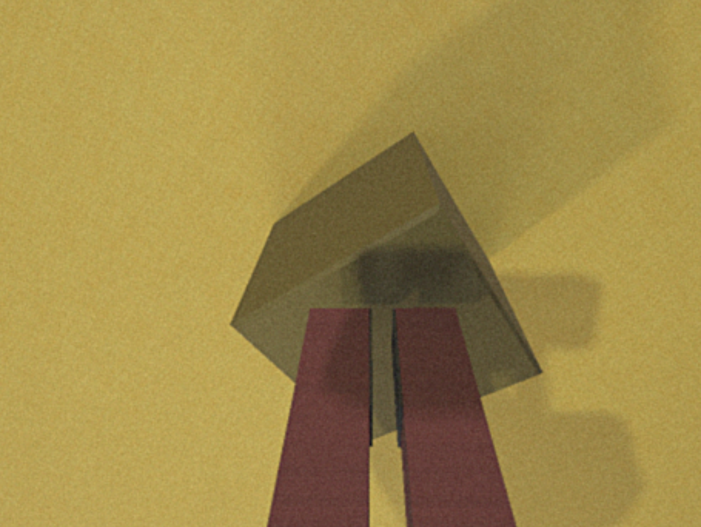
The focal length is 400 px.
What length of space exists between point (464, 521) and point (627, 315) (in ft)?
0.541

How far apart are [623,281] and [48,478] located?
35.1cm

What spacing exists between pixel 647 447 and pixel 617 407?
4.6 centimetres

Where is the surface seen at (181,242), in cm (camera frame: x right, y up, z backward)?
(-6.8, 0.8, -16.3)

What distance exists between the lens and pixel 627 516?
0.877ft

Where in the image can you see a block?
(382, 267)

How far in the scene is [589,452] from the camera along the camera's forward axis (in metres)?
0.229

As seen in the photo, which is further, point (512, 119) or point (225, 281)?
point (225, 281)

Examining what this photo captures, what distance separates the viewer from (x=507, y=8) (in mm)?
117

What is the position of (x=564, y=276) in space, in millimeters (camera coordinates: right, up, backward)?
(90, -6, -165)

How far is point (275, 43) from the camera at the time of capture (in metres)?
0.124

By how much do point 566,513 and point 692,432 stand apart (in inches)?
4.02

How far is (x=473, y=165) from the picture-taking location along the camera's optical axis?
142 mm

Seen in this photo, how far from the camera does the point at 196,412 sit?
22.1 cm

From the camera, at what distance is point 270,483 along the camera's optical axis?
0.257 metres

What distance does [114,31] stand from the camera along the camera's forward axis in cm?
12.5
